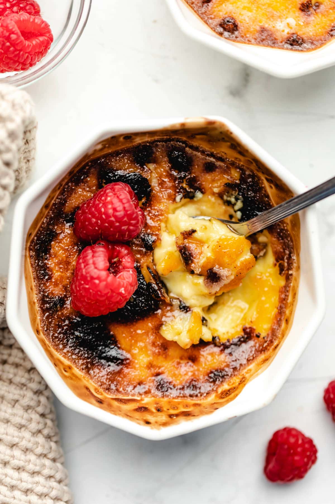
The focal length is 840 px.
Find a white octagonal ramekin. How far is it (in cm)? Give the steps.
Location: (253, 388)
Endpoints: (11, 244), (313, 332)
Size in the image = √((313 − 11)² + (332 − 244)²) = 315 px
True size ≈ 10.4 cm
Depth = focal length × true size ÷ size in the image = 840 × 10.4 ÷ 315 = 27.7 cm
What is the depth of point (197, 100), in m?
0.315
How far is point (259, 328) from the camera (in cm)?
29.4
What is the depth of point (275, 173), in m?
0.284
